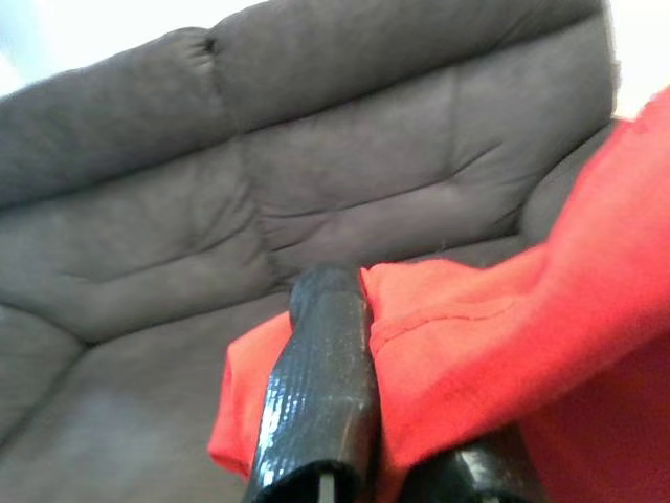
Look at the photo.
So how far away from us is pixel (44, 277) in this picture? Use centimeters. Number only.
88.5
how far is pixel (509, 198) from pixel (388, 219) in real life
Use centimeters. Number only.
22.1
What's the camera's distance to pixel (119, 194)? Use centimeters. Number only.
86.3
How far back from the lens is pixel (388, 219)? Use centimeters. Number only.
80.1
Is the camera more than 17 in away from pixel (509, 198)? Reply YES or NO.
YES
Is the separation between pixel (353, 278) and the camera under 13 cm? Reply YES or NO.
YES
